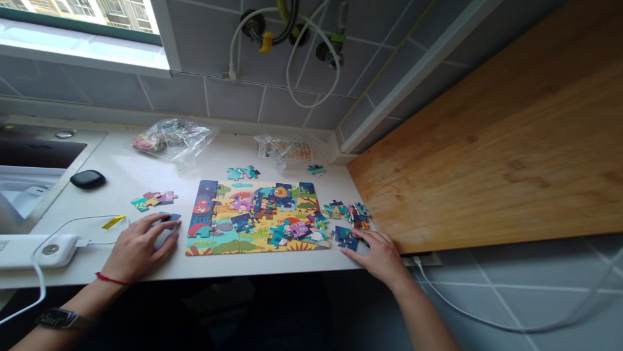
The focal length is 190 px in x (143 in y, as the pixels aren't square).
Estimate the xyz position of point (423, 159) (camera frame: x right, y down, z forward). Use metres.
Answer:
(0.233, -0.046, 0.461)

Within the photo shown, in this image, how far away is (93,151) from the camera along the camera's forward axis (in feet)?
1.330

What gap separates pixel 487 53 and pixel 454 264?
520 millimetres

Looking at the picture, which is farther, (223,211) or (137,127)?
(137,127)

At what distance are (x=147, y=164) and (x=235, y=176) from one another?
0.238 meters

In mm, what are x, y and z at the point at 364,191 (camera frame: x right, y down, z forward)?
(150, 62, 596)

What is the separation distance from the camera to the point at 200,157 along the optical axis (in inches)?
20.06

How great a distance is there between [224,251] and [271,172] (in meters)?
0.290

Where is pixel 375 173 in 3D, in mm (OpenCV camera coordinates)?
(169, -6, 564)

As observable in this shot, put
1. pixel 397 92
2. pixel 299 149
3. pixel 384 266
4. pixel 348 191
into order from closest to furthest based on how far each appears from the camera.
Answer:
pixel 384 266, pixel 397 92, pixel 299 149, pixel 348 191

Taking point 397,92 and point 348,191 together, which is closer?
point 397,92

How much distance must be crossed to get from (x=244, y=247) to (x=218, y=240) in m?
0.058

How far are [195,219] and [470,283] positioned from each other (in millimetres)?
576

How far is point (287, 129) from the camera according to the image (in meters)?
0.634

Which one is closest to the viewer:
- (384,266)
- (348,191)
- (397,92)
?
(384,266)

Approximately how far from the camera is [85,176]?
13.66 inches

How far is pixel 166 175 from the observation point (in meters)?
0.445

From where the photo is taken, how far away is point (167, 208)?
38.7 cm

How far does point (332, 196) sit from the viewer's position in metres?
0.572

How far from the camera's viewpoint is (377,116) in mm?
509

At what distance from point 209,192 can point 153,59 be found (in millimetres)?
434

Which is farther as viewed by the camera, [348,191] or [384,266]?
[348,191]

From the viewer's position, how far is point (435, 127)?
1.491 ft
